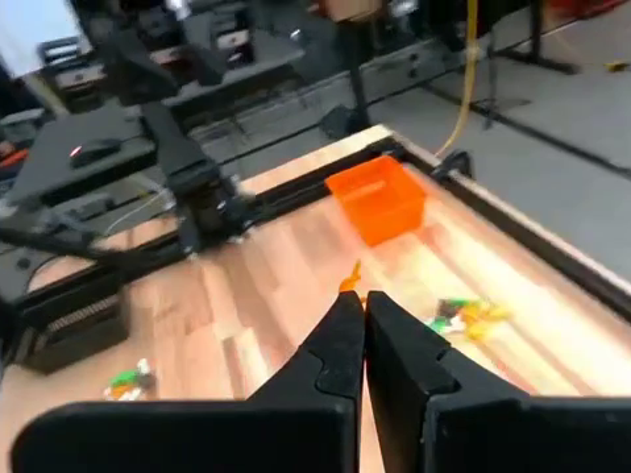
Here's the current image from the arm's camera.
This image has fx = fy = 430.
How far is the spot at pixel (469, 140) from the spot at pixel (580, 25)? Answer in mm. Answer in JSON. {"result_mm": 1868}
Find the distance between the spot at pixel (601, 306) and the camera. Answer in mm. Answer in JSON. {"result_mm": 451}
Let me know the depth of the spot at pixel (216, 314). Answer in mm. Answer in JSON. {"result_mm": 607}
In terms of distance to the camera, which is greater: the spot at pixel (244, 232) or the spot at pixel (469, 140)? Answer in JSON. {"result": "spot at pixel (469, 140)"}
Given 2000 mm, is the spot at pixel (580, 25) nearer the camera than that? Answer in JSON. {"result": false}
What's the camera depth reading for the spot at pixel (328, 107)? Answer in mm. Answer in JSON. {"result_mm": 3297}
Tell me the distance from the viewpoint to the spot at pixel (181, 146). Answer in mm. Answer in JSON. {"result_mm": 662}
